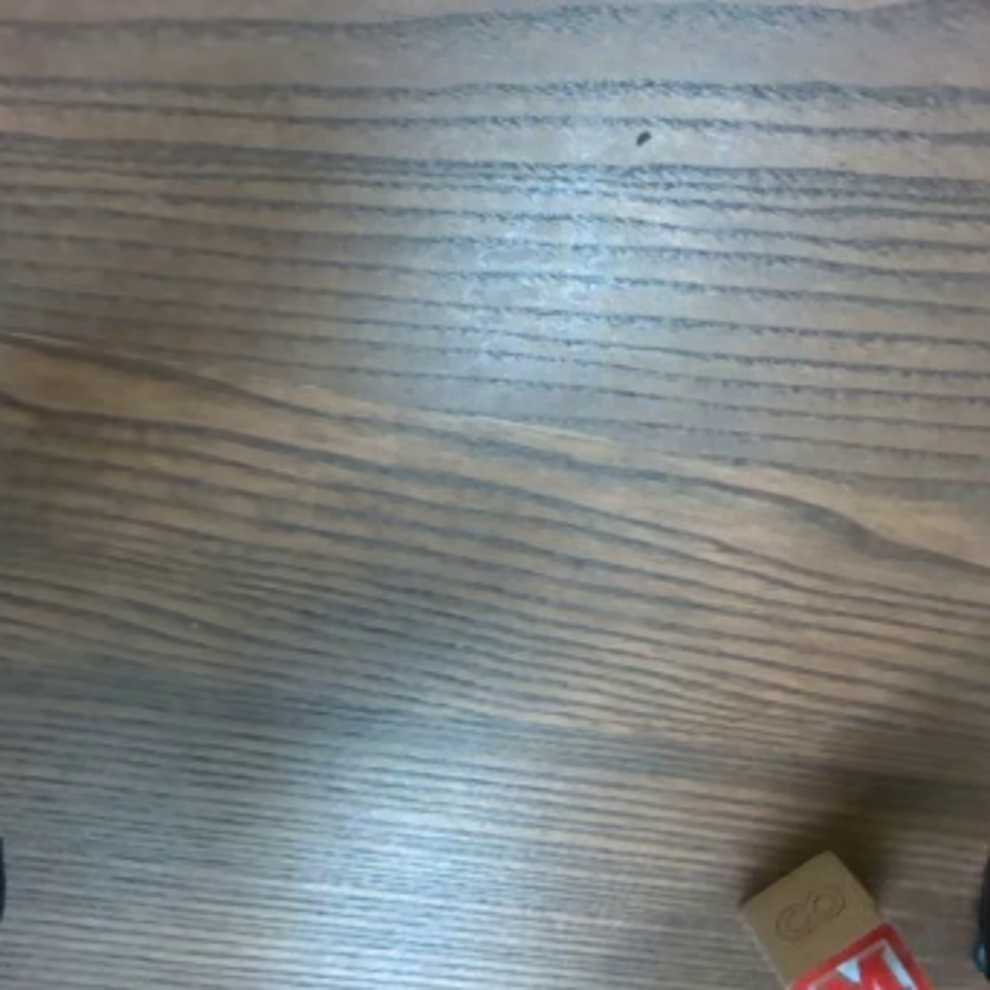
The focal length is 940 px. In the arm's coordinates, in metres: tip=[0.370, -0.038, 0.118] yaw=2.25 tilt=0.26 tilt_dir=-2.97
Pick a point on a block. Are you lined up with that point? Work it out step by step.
Block: at (838, 953)
Going straight down, the gripper lands at: (403, 547)
Offset right in the picture ≈ 0.103 m
Offset up in the picture ≈ -0.099 m
Picture right, in the arm's axes = (cos(yaw), sin(yaw)) = (cos(2.25), sin(2.25)) = (-0.628, 0.778)
Picture up, in the arm's axes = (-sin(yaw), cos(yaw)) = (-0.778, -0.628)
Move = offset right × picture right + offset up × picture up = 0.103 × (-0.628, 0.778) + (-0.099) × (-0.778, -0.628) = (0.012, 0.142) m
New position = tip + move = (0.370, -0.038) + (0.012, 0.142) = (0.382, 0.104) m
Distance to move = √(0.012² + 0.142²) = 0.143 m
Lined up (within 0.02 m)? 0.143 ≥ 0.02, so no
